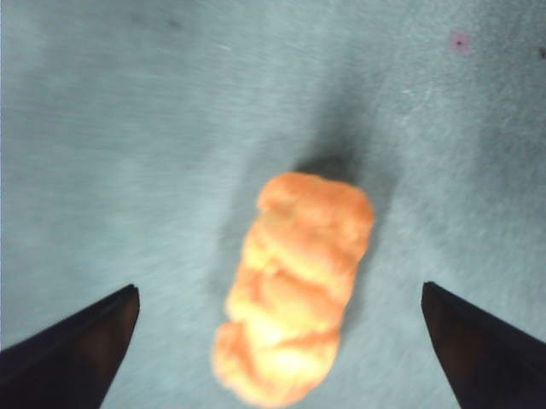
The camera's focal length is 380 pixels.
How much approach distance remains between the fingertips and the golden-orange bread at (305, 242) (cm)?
~3.7 cm

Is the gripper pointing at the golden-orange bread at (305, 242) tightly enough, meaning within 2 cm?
yes

